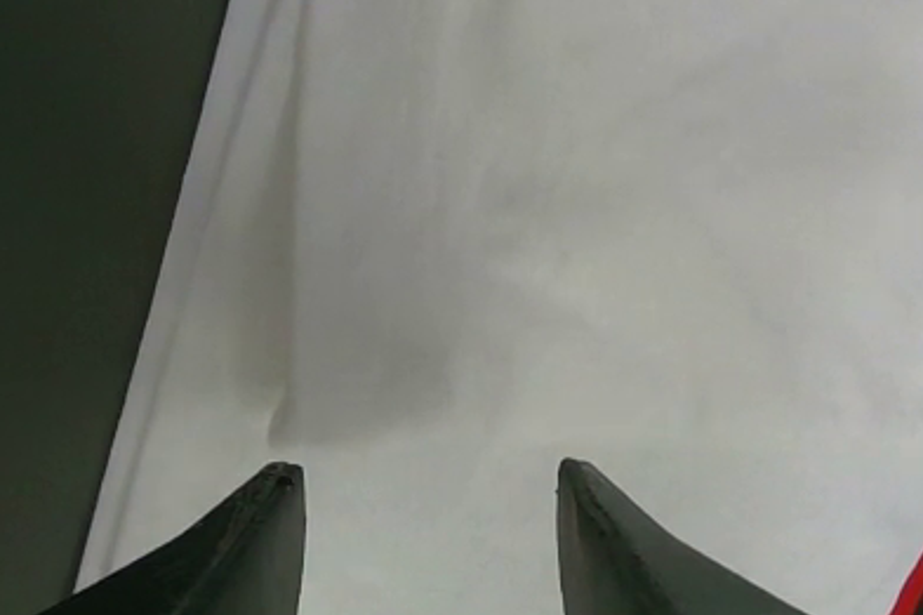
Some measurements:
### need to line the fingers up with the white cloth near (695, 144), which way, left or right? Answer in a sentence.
Aligning the TCP with the white cloth near (695, 144) requires a shift to the right.

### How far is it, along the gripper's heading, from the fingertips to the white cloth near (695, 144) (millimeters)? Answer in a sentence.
Projected onto the approach axis, the distance from the fingertips to the white cloth near (695, 144) comes to 73 mm.

